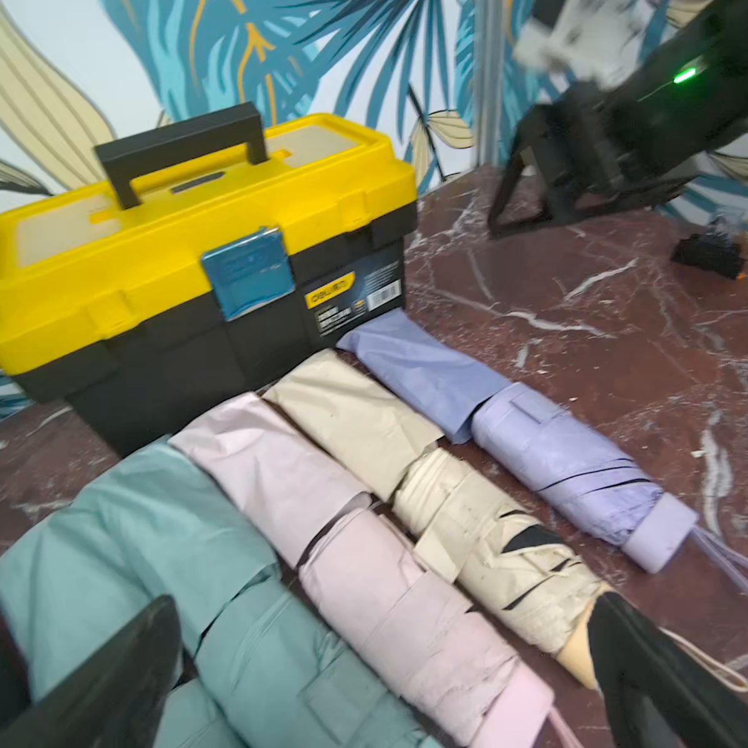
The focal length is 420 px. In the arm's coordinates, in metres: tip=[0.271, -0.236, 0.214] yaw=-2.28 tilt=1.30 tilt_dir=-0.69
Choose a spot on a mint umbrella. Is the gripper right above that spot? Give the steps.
Mint umbrella: pixel (279, 661)
Where the gripper would land: below the picture
Offset right in the picture ~ -0.072 m
Offset up in the picture ~ 0.035 m
Picture right, in the arm's axes = (cos(yaw), sin(yaw)) = (cos(-2.28), sin(-2.28)) = (-0.651, -0.759)
Picture up, in the arm's axes = (-sin(yaw), cos(yaw)) = (0.759, -0.651)
Move = offset right * picture right + offset up * picture up = -0.072 * (-0.651, -0.759) + 0.035 * (0.759, -0.651) = (0.073, 0.032) m
New position = tip + move = (0.271, -0.236) + (0.073, 0.032) = (0.344, -0.204) m
Length of the move = sqrt(0.073**2 + 0.032**2) = 0.080 m
Lined up (within 0.02 m)? 0.080 >= 0.02, so no
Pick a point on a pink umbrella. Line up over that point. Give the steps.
Pink umbrella: pixel (410, 622)
Where the gripper would land: below the picture
Offset right in the picture ~ 0.003 m
Offset up in the picture ~ 0.052 m
Picture right, in the arm's axes = (cos(yaw), sin(yaw)) = (cos(-2.28), sin(-2.28)) = (-0.651, -0.759)
Picture up, in the arm's axes = (-sin(yaw), cos(yaw)) = (0.759, -0.651)
Move = offset right * picture right + offset up * picture up = 0.003 * (-0.651, -0.759) + 0.052 * (0.759, -0.651) = (0.038, -0.036) m
New position = tip + move = (0.271, -0.236) + (0.038, -0.036) = (0.309, -0.272) m
Length of the move = sqrt(0.038**2 + (-0.036)**2) = 0.052 m
Lined up before the move (within 0.02 m)? 0.052 >= 0.02, so no
